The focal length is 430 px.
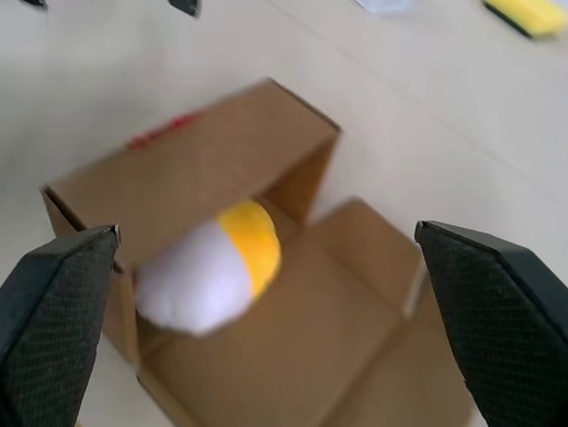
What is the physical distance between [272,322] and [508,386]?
0.18 m

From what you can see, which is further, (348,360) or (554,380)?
(348,360)

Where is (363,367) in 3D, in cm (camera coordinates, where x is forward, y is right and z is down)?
(24.1, 4.3, 8.3)

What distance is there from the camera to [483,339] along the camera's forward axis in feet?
0.26

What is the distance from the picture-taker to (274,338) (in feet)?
0.79

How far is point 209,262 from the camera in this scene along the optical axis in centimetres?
22.0

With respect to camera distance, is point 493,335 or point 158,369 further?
point 158,369

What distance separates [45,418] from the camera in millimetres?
62

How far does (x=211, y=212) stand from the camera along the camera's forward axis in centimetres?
19.1

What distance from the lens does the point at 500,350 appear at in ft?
0.24

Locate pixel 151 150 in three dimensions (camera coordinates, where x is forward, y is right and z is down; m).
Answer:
(0.205, -0.064, -0.030)

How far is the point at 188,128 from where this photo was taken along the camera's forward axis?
221 millimetres

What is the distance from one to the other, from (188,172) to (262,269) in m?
0.07

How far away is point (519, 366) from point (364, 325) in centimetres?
19.3

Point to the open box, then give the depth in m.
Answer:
(192,176), 0.201 m

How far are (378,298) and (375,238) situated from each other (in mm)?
37

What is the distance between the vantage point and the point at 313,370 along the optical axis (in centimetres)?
23.5

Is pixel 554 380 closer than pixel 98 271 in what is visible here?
Yes
